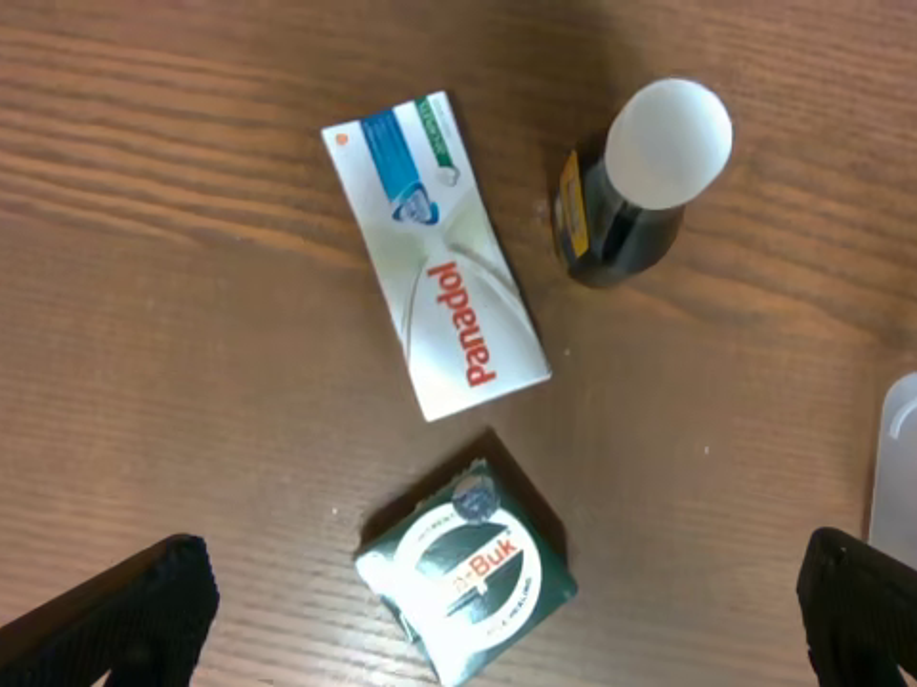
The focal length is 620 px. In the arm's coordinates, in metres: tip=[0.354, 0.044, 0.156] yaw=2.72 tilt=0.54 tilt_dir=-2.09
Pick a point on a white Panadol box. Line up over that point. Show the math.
White Panadol box: pixel (463, 327)
Where the gripper would land: (466, 463)
Error right in the image ≈ -0.002 m
Error up in the image ≈ 0.052 m
Image right, in the arm's axes = (cos(yaw), sin(yaw)) = (cos(2.72), sin(2.72)) = (-0.912, 0.409)
Image up, in the arm's axes = (-sin(yaw), cos(yaw)) = (-0.409, -0.912)
Move = error right × image right + error up × image up = -0.002 × (-0.912, 0.409) + 0.052 × (-0.409, -0.912) = (-0.019, -0.048) m
Goal = tip + move = (0.354, 0.044) + (-0.019, -0.048) = (0.335, -0.004) m
Distance to move = √((-0.019)² + (-0.048)²) = 0.052 m
Lined up before moving (within 0.02 m)? 0.052 ≥ 0.02, so no
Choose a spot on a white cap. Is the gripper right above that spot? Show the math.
White cap: pixel (671, 130)
Where the gripper would land: (466, 463)
Error right in the image ≈ 0.047 m
Error up in the image ≈ 0.092 m
Image right, in the arm's axes = (cos(yaw), sin(yaw)) = (cos(2.72), sin(2.72)) = (-0.912, 0.409)
Image up, in the arm's axes = (-sin(yaw), cos(yaw)) = (-0.409, -0.912)
Move = error right × image right + error up × image up = 0.047 × (-0.912, 0.409) + 0.092 × (-0.409, -0.912) = (-0.080, -0.065) m
Goal = tip + move = (0.354, 0.044) + (-0.080, -0.065) = (0.274, -0.021) m
Distance to move = √((-0.080)² + (-0.065)²) = 0.103 m
Lined up (within 0.02 m)? 0.103 ≥ 0.02, so no
